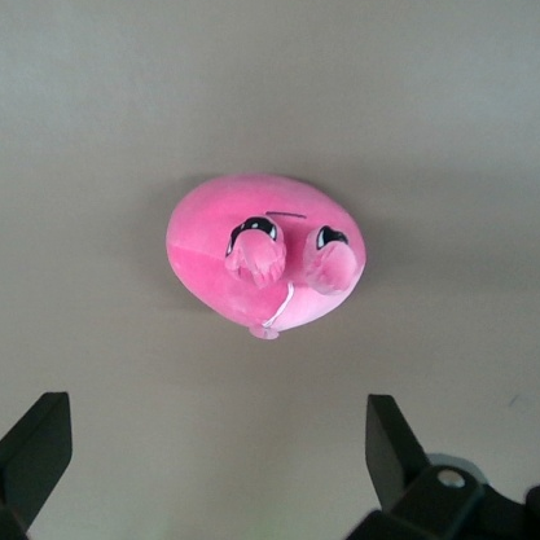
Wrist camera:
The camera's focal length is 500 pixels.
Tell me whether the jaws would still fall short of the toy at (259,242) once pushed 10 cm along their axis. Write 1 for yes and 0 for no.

1

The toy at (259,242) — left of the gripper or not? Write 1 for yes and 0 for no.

0

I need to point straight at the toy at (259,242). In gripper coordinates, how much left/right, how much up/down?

right: 1.7 cm, then up: 3.9 cm

